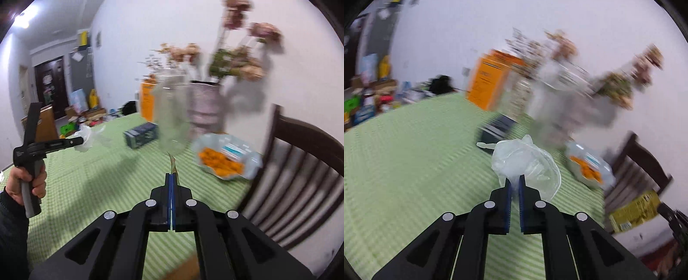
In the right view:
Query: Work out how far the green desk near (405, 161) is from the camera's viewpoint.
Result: About 22.7 centimeters from the camera.
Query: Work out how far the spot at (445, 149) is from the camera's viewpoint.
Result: About 30.8 centimeters from the camera.
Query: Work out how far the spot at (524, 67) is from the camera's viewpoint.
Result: About 46.7 centimeters from the camera.
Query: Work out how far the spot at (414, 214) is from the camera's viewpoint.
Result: About 15.7 centimeters from the camera.
